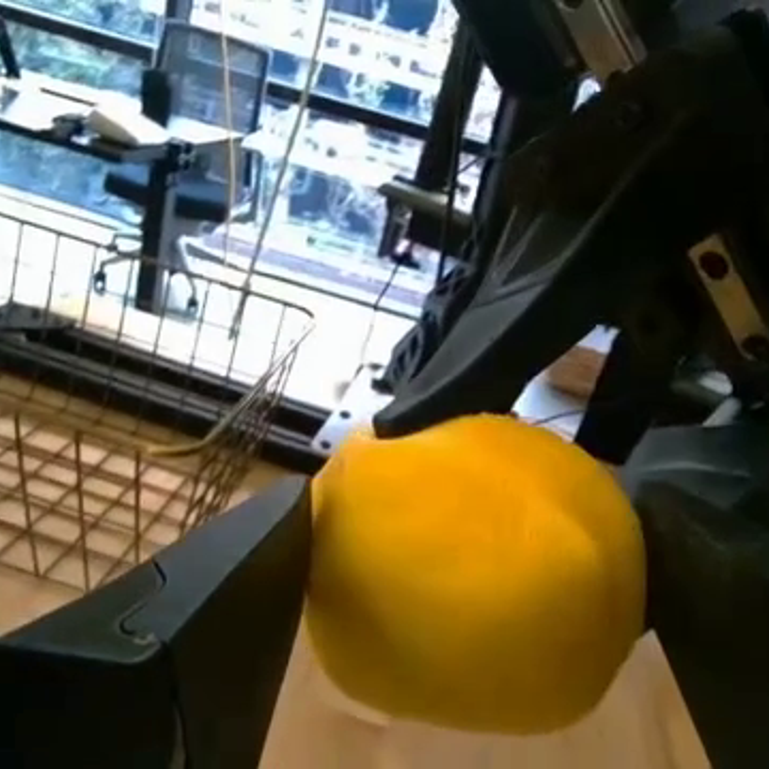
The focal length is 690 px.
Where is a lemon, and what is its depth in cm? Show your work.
Position in the image: (479, 560)
Endpoints: (312, 564), (643, 582)
Size in the image = √((643 - 312)² + (582 - 564)²) = 331 px
Physical size ≈ 4.6 cm
Depth = focal length · physical size / size in the image = 690 · 4.6 / 331 = 9.6 cm
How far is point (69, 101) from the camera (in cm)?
194.9
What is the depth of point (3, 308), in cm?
57.1
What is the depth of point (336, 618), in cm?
9.6
